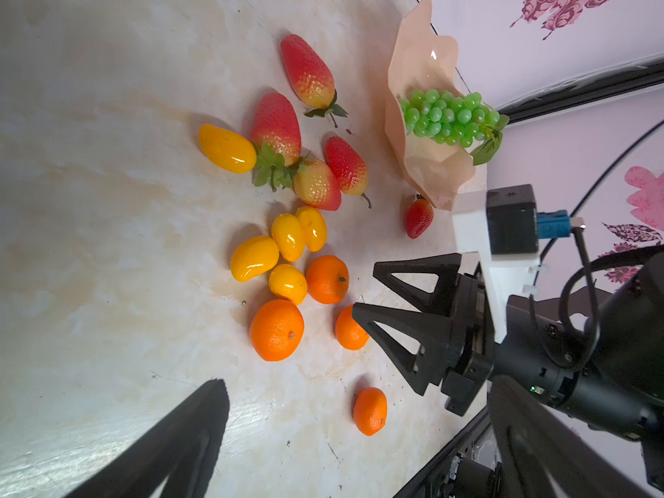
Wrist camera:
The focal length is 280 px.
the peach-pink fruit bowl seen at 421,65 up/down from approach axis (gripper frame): 11.7 cm up
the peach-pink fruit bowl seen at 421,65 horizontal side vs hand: right
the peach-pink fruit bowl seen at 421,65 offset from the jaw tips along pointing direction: 41.2 cm
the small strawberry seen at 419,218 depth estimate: 39.2 cm
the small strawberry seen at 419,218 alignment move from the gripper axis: 9.2 cm right, 6.4 cm down
